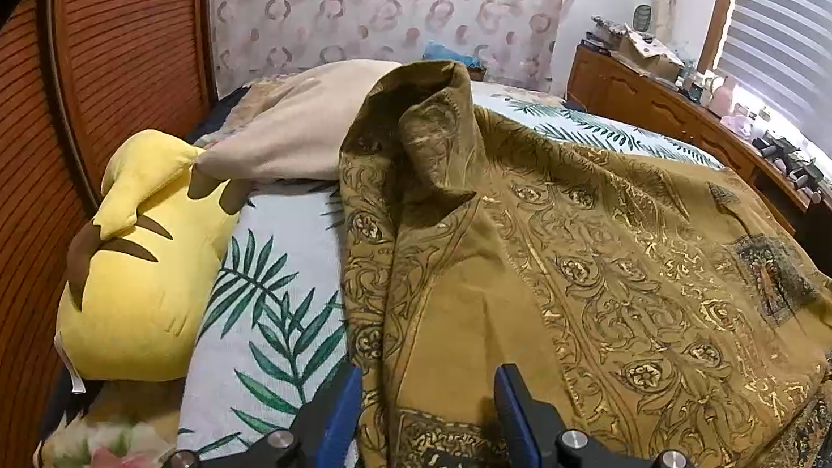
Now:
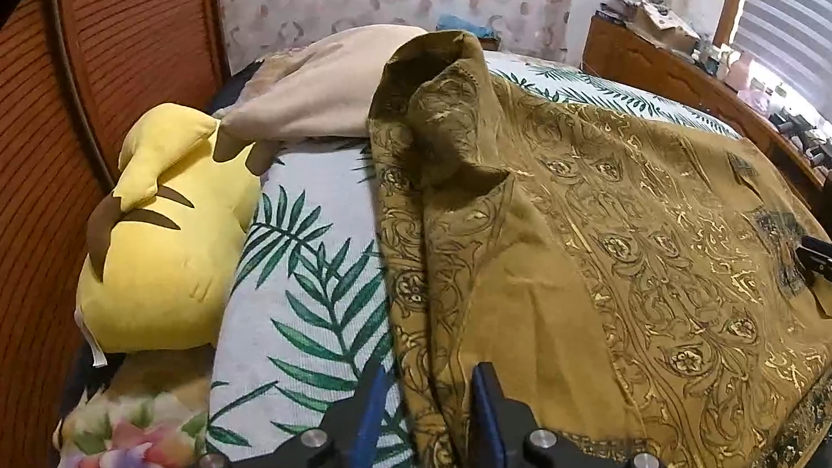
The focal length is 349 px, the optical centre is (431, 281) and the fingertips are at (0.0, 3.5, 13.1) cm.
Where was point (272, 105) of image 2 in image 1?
[246, 144]
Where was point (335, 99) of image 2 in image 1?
[308, 139]
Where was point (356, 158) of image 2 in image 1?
[325, 202]
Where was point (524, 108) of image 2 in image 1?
[500, 133]
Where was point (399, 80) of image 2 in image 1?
[377, 112]
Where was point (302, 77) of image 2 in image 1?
[277, 115]
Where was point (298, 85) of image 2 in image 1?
[272, 124]
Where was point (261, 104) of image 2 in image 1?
[235, 143]
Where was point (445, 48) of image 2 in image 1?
[430, 78]
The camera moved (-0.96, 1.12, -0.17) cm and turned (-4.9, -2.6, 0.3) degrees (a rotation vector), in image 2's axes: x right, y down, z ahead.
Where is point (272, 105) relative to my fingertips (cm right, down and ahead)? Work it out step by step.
In image 1: (246, 144)
Lens distortion: too large to triangulate
Depth ~ 19.7 cm
Right of the camera ~ -10.8 cm
Down from the camera ~ -12.0 cm
From the fingertips = (right, down, depth) - fingertips = (-10.8, -12.0, 19.7) - (0.0, 3.5, 13.1) = (-10.8, -15.5, 6.6) cm
Is that point where the fingertips would close? no
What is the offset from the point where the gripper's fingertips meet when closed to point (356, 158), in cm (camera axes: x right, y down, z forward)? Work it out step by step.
In image 1: (325, 202)
Lens distortion: small
Corrected for the turn = (325, 202) rotated by (4.9, 2.6, -0.3) degrees = (339, 172)
Shift in x = 339 - 356 = -17 px
Pixels from centre = 339 - 431 = -92 px
Depth = (focal length * move right - pixels from centre * move ahead) / shift = (349 * (-0.96) - (-92) * (-0.17)) / (-17) = (-335.04 - 15.64) / (-17) = -350.68 / (-17) = 20.6 cm
Right of the camera ~ -4.7 cm
Down from the camera ~ -7.8 cm
From the fingertips = (right, down, depth) - fingertips = (-4.7, -7.8, 20.6) - (0.0, 3.5, 13.1) = (-4.7, -11.3, 7.5) cm
Is that point where the fingertips would close? no
